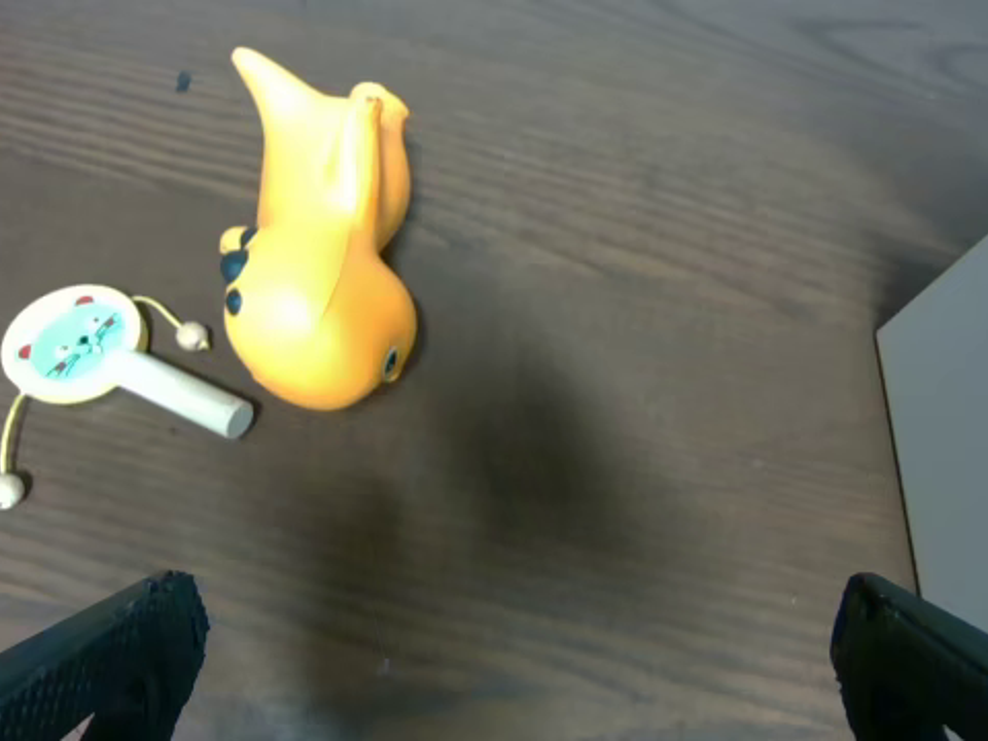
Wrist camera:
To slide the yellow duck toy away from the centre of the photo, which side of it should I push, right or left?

Right

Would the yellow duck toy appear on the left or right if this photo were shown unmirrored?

Left

